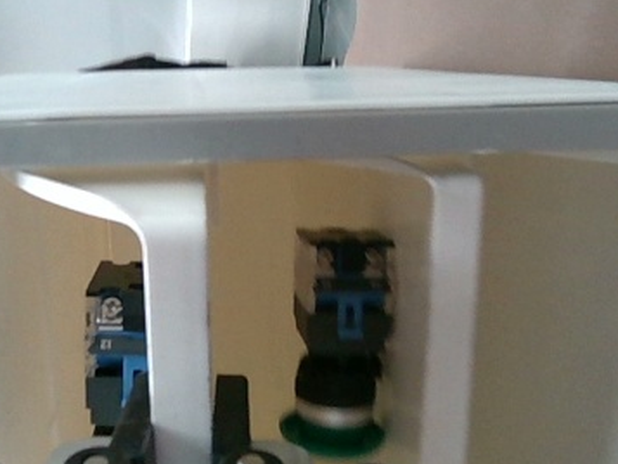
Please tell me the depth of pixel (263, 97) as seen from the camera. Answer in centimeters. 17.1 centimetres.
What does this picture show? It shows a close view of a white panel with curved white supports beneath it, and push-button switch parts with black and blue bodies in front of a beige surface.
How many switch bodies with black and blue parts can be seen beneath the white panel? There are two.
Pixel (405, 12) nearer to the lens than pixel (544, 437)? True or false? False.
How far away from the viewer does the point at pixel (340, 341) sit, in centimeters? 23.5 centimetres.
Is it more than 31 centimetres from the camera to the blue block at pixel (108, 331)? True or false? False.
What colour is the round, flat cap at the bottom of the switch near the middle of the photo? The cap is green.
